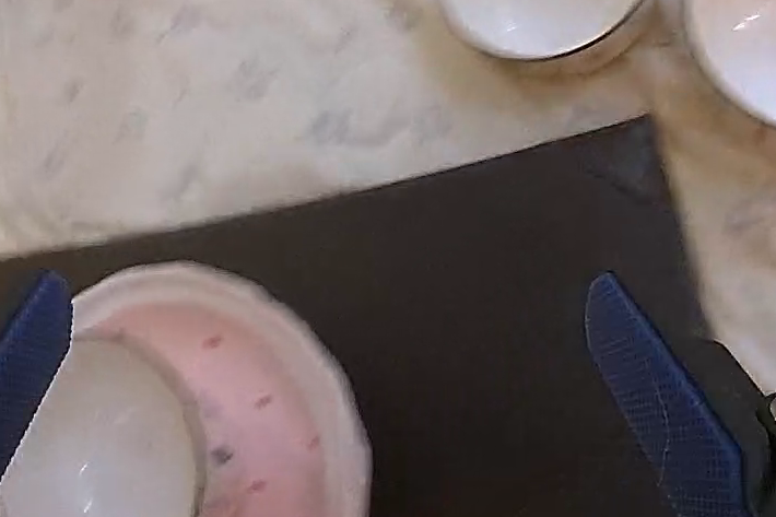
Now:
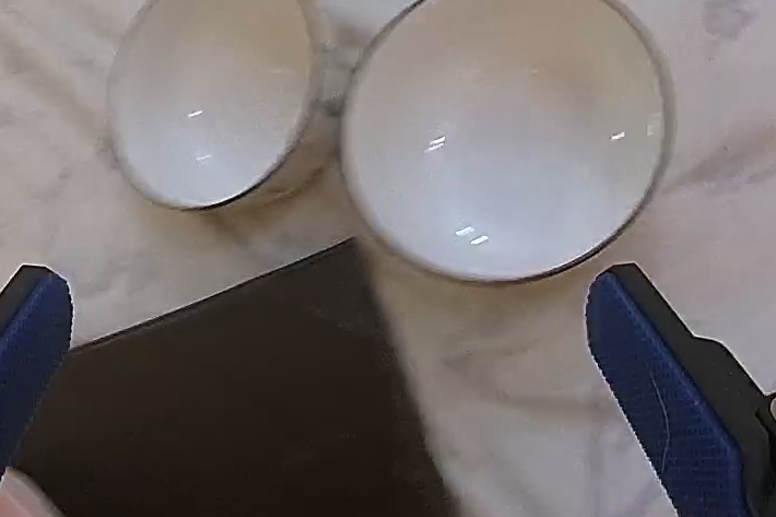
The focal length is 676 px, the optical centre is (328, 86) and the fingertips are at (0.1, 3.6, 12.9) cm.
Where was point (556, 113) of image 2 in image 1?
out of view
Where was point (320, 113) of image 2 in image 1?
out of view
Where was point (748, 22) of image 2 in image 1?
out of view
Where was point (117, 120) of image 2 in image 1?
out of view
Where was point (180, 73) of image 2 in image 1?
out of view
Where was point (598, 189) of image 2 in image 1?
out of view
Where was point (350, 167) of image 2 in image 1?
[694, 34]
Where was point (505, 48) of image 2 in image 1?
out of view
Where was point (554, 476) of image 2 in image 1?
out of view
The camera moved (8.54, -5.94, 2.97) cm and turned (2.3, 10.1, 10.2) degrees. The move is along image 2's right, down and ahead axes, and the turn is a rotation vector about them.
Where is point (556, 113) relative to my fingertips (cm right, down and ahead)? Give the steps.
In image 1: out of view, so can't triangulate
Estimated depth: about 25.1 cm
Right of the camera: about 8.9 cm
Down from the camera: about 1.0 cm
From the fingertips = (right, down, depth) - fingertips = (8.9, 1.0, 25.1) - (0.1, 3.6, 12.9) = (8.8, -2.6, 12.2) cm
Is that point where the fingertips would close? no
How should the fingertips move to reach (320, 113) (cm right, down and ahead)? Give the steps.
In image 1: out of view, so can't triangulate
Estimated depth: about 26.2 cm
Right of the camera = (x - centre x) * depth / focal length = (320 - 328) * 26.2 / 676 = -0.3 cm
Down from the camera = (y - centre y) * depth / focal length = (113 - 86) * 26.2 / 676 = 1.0 cm
From the fingertips = (right, down, depth) - fingertips = (-0.3, 1.0, 26.2) - (0.1, 3.6, 12.9) = (-0.4, -2.6, 13.3) cm
Is that point where the fingertips would close? no
